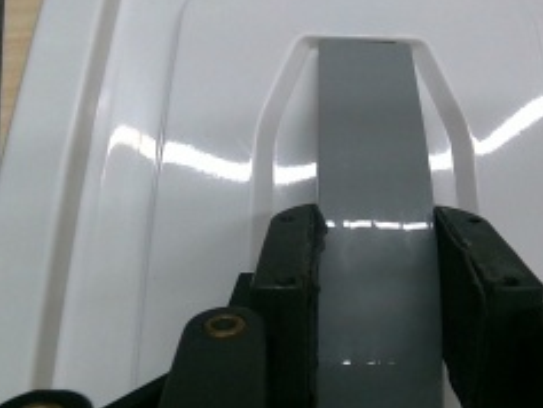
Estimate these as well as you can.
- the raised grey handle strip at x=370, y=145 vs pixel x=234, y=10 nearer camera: the raised grey handle strip at x=370, y=145
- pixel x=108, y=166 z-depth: 11.7cm
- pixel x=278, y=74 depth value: 12.4cm
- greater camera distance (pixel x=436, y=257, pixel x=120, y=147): pixel x=120, y=147
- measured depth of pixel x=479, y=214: 10.4cm
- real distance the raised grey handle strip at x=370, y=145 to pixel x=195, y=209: 3.9cm
